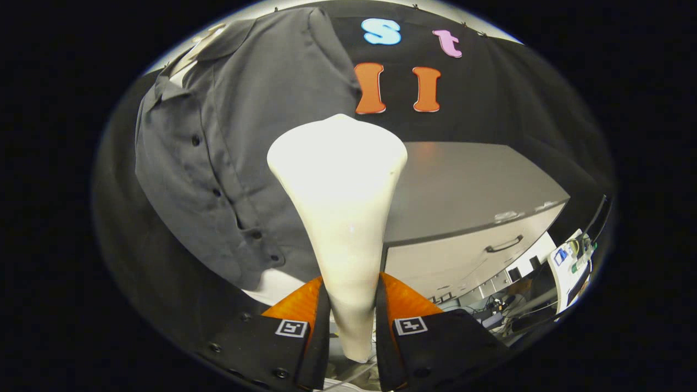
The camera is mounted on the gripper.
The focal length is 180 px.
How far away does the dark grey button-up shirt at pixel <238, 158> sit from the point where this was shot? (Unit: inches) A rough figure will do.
Maybe 8 inches.
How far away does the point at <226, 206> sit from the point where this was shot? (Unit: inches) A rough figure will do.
Maybe 10 inches.
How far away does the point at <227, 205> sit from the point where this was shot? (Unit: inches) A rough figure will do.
Maybe 10 inches.
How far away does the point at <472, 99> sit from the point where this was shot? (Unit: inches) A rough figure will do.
Maybe 30 inches.
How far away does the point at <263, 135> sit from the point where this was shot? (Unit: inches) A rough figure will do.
Maybe 8 inches.
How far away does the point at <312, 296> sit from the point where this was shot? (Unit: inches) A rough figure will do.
Maybe 4 inches.
